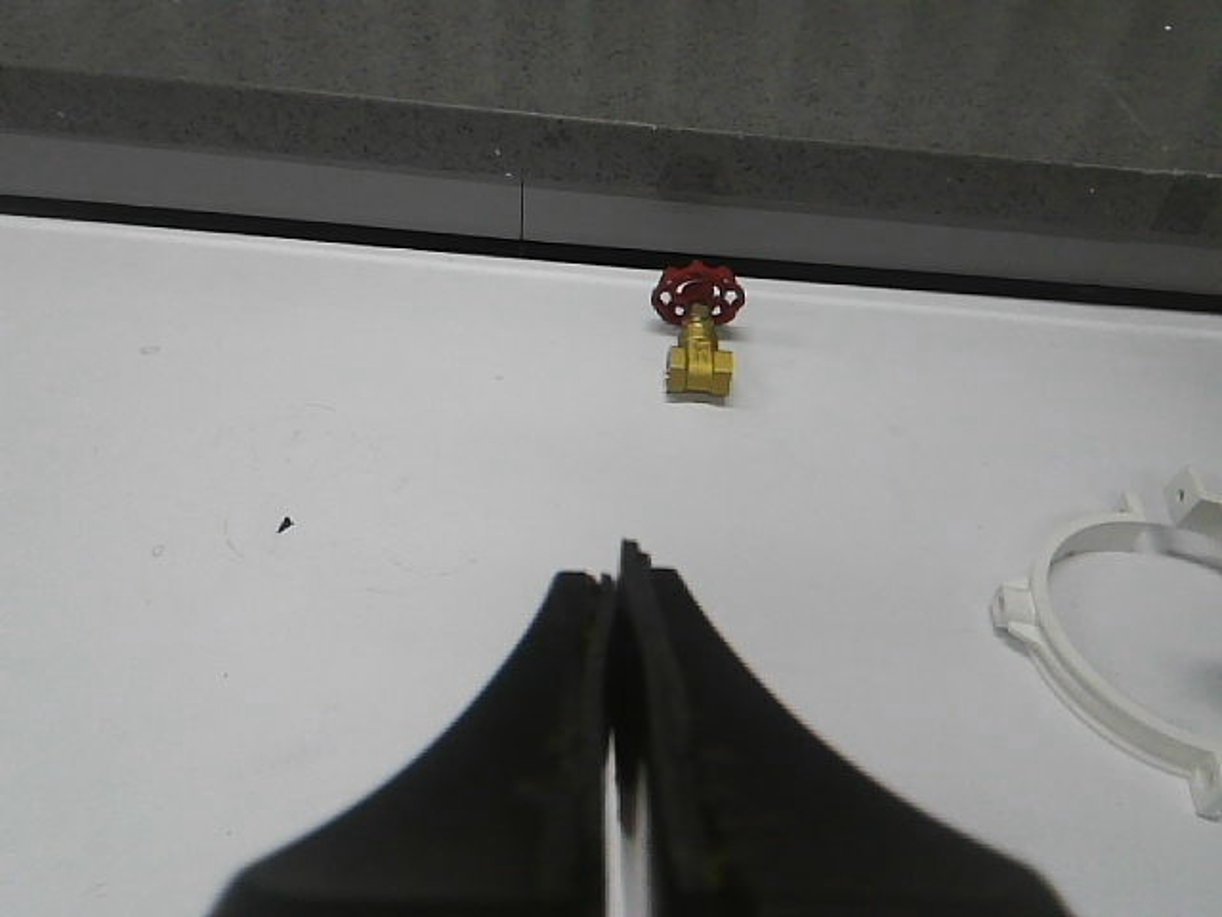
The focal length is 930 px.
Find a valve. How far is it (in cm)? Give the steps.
Position in the image: (697, 297)
Opposite edges: (690, 390), (700, 262)
Apparent size = sqrt((700 - 690)^2 + (390 - 262)^2) = 128 px
Physical size: about 7.3 cm
Depth = focal length * physical size / apparent size = 930 * 7.3 / 128 = 53.0 cm
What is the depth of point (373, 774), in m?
0.34
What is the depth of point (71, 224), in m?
0.58
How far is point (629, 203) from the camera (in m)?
0.56
